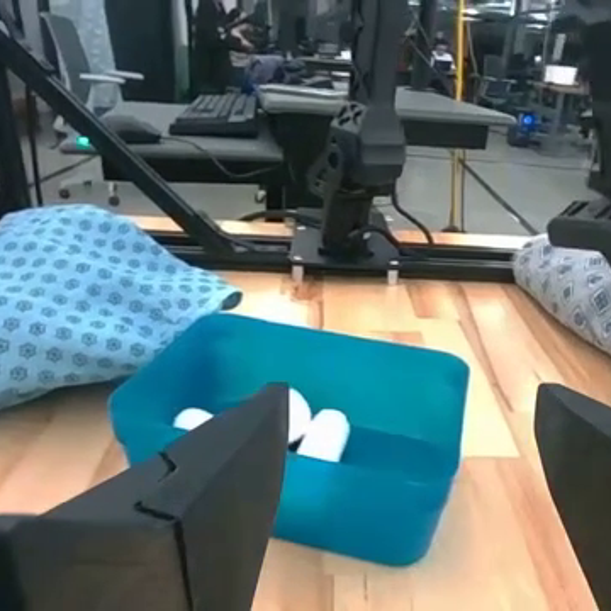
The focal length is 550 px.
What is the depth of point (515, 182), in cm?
502.0
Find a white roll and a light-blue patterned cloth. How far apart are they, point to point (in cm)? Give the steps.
White roll: pixel (325, 442), depth ≈ 32.8 cm
Light-blue patterned cloth: pixel (33, 311), depth ≈ 34.8 cm
Gap across the image ≈ 20.3 cm
Depth gap = 34.8 − 32.8 = 2.0 cm
Straight-line distance = √(gap across the image² + depth gap²) = √(20.3² + 2.0²) = 20.4 cm
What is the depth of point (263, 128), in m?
1.054
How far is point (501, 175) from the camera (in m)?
5.259
